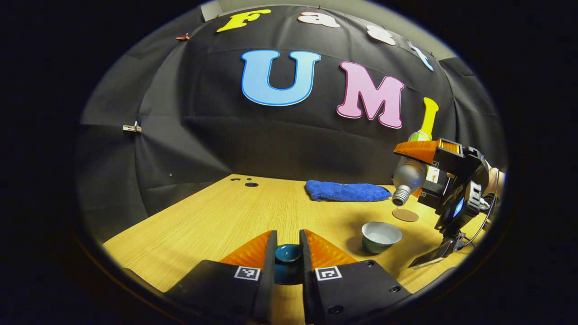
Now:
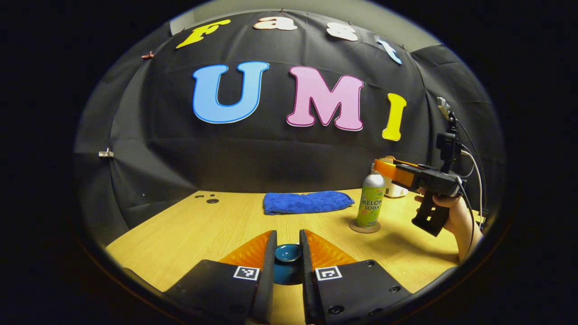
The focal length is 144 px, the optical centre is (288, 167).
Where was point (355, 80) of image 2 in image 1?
[397, 81]
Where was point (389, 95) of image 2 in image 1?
[425, 98]
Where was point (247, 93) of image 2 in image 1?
[300, 79]
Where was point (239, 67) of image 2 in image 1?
[291, 54]
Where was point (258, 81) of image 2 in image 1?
[311, 69]
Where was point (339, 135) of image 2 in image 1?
[381, 130]
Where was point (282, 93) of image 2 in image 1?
[331, 84]
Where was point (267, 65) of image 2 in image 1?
[319, 56]
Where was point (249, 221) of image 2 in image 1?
[299, 206]
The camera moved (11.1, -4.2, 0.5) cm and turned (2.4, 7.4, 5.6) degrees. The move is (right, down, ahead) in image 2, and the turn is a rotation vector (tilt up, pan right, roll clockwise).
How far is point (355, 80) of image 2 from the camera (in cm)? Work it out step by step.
Same point in image 1: (397, 81)
Lens distortion: too large to triangulate
Depth ≈ 54.6 cm
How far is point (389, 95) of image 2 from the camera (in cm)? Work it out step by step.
Same point in image 1: (425, 98)
Lens distortion: too large to triangulate
Depth ≈ 58.6 cm
